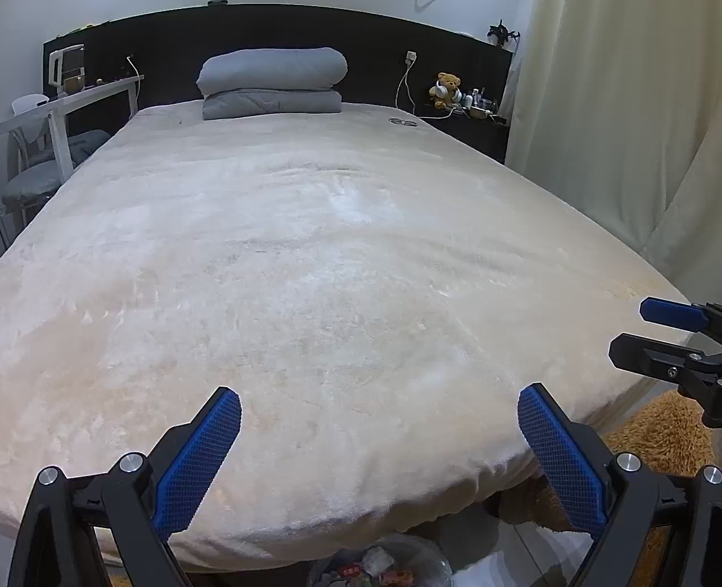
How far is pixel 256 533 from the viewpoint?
227 millimetres

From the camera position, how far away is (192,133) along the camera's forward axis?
3.411 ft

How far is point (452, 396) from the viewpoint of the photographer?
34.0cm

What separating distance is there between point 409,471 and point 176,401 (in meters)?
0.226

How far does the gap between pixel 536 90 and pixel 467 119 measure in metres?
0.484

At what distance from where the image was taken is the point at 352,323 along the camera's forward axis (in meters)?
0.387

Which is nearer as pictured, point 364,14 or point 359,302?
point 359,302

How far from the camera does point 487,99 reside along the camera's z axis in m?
2.055

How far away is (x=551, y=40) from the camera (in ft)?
4.616

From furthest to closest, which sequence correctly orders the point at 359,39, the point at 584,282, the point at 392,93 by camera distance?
the point at 392,93, the point at 359,39, the point at 584,282

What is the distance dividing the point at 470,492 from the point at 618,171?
60.06 inches

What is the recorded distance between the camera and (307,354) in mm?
356

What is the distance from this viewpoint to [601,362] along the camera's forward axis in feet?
1.303

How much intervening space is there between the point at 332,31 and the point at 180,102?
0.925 meters

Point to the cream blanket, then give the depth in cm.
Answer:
(296, 269), 45.3 cm

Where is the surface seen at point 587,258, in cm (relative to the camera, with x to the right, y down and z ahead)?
(48.7, -7.7, 63.5)

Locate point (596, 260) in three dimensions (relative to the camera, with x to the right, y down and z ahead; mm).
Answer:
(514, -73, 633)

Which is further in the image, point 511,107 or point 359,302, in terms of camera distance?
point 511,107
